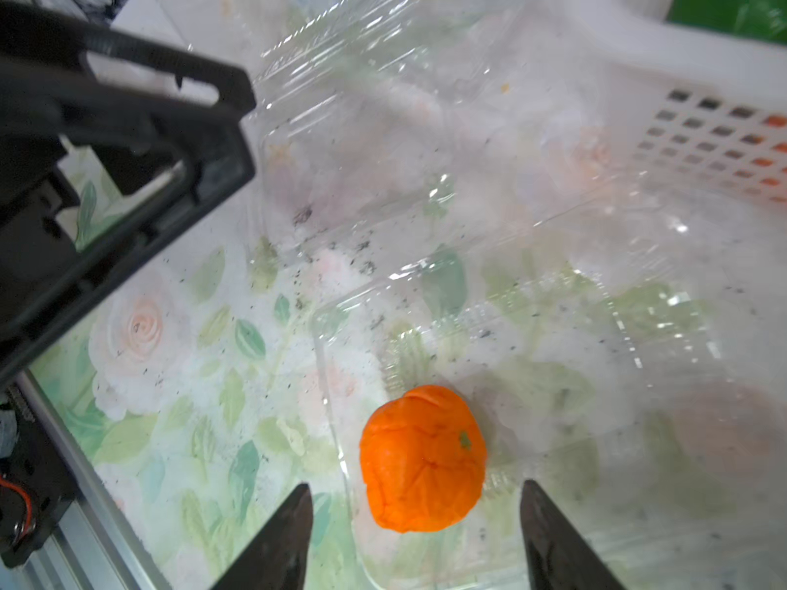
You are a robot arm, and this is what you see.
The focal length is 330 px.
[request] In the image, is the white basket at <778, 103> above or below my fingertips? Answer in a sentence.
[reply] The white basket at <778, 103> appears above the fingertips in the image.
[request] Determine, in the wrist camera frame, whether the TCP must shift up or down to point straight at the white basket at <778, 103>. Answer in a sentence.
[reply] The gripper, to aim squarely at the white basket, must move in the image up.
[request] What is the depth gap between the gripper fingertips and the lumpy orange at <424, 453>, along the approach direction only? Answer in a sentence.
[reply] Measured along the approach axis, the fingertips are short of the lumpy orange at <424, 453> by 1.6 in.
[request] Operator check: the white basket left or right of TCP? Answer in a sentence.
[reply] Relative to the end effector, the white basket falls on the right.
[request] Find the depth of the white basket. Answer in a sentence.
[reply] Along the camera's viewing axis, the white basket is 3.6 in out.
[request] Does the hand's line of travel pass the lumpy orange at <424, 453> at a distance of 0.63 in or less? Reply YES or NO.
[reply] NO.
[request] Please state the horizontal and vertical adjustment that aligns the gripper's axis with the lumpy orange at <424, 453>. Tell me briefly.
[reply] Shift 0.1 in to the right and 1.1 in down.
